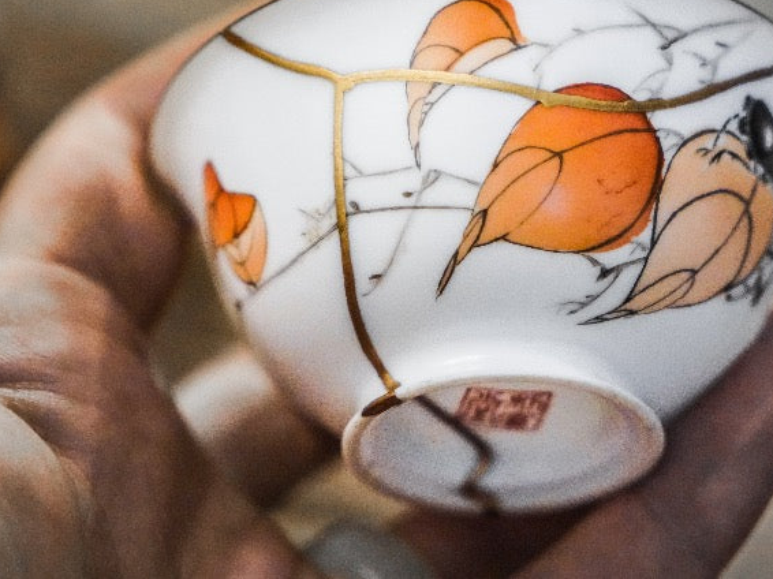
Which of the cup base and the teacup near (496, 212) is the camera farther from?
The cup base, I'd say.

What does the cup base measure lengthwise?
Probably 1.4 inches.

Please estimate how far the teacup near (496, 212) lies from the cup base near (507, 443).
Estimated: 1.5 inches.

